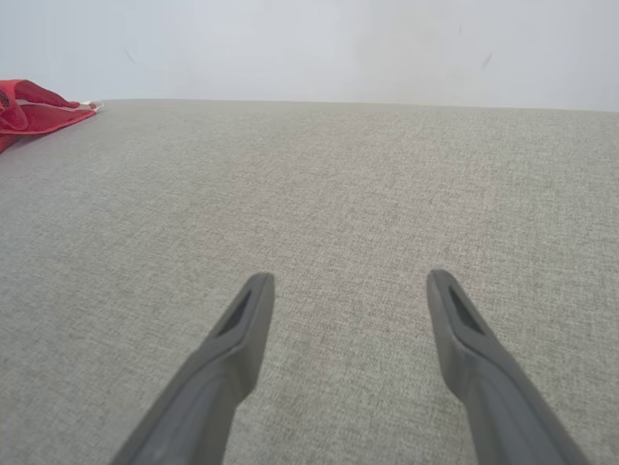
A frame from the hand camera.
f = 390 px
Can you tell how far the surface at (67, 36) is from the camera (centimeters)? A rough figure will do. Approximately 77 cm.
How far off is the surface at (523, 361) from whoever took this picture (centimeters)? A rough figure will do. 11 cm.
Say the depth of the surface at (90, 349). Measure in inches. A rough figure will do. 6 in, roughly.
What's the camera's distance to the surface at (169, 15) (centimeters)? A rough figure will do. Around 65 cm.
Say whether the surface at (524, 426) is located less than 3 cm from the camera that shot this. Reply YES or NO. NO
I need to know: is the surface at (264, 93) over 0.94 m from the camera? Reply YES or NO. NO
